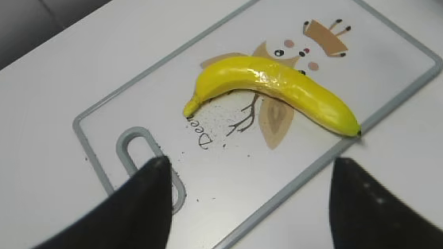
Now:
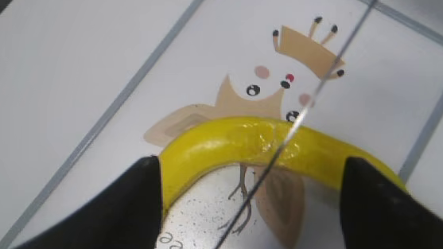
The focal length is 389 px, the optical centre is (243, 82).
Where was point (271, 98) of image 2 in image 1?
[289, 60]
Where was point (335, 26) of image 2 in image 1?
[349, 27]
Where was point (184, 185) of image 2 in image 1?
[216, 89]
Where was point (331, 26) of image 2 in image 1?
[346, 26]
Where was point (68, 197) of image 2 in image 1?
[145, 87]
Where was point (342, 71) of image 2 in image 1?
[344, 54]
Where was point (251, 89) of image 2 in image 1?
[278, 52]
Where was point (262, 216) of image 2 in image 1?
[259, 125]
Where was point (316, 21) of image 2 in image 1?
[337, 21]
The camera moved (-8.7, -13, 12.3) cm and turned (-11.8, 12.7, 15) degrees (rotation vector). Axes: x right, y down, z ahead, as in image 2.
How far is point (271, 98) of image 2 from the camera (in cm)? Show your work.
Same point in image 1: (289, 60)
Lens distortion: small
With the camera's turn undone = (289, 60) rotated by (11.8, -12.7, -15) degrees = (185, -22)
Disparity in y = -22 − 98 = -120 px
Pixels from centre = -22 − 82 = -104 px
Depth = (focal length × move down − pixels from centre × move ahead) ÷ disparity = (389 × (-13) − (-104) × 12.3) ÷ (-120) = (-5057 − (-1279.2)) ÷ (-120) = -3777.8 ÷ (-120) = 31.5 cm
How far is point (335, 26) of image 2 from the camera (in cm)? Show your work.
Same point in image 1: (349, 27)
Lens distortion: small
With the camera's turn undone = (349, 27) rotated by (11.8, -12.7, -15) degrees = (236, -70)
Disparity in x = 236 − 335 = -99 px
Pixels from centre = 236 − 243 = -7 px
Depth = (focal length × move right − pixels from centre × move ahead) ÷ disparity = (389 × (-8.7) − (-7) × 12.3) ÷ (-99) = (-3384.3 − (-86.1)) ÷ (-99) = -3298.2 ÷ (-99) = 33.3 cm
